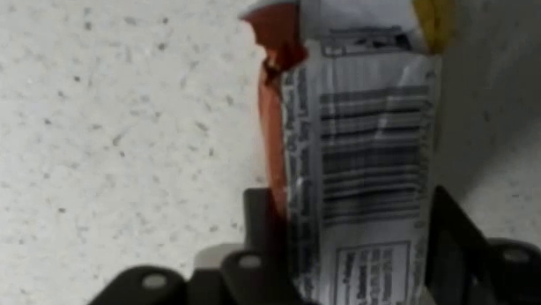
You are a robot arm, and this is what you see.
sensor-to-spot at pixel x=162, y=206 distance - 181 millimetres
the spot at pixel x=466, y=89 observed depth - 174 millimetres
depth of the orange-and-white wrapped bar located at x=365, y=130 - 147 millimetres
spatial distance the spot at pixel x=182, y=63 to the orange-and-white wrapped bar located at x=365, y=130 - 50 millimetres
camera-nearest of the spot at pixel x=367, y=284 and the spot at pixel x=83, y=288 - The spot at pixel x=367, y=284
